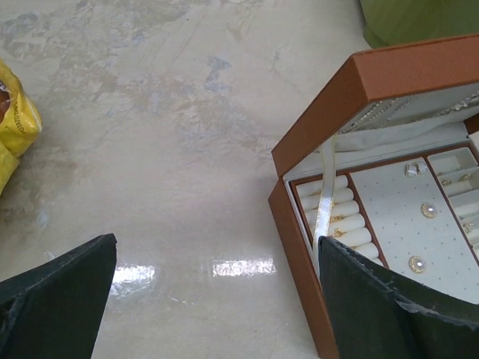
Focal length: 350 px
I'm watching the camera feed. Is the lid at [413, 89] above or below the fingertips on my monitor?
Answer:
In the camera image, the lid at [413, 89] is above the fingertips.
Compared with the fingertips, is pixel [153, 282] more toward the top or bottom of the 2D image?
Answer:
Pixel [153, 282] is nearer the bottom of the 2D image than the fingertips.
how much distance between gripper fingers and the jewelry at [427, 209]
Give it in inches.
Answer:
approx 11 inches
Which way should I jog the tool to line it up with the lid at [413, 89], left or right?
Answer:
Confirmed: right.
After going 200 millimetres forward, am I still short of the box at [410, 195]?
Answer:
No
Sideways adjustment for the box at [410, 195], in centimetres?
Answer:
I'd say 18 centimetres right.
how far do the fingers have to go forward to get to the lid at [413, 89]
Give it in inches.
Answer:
3 inches from the fingertips.
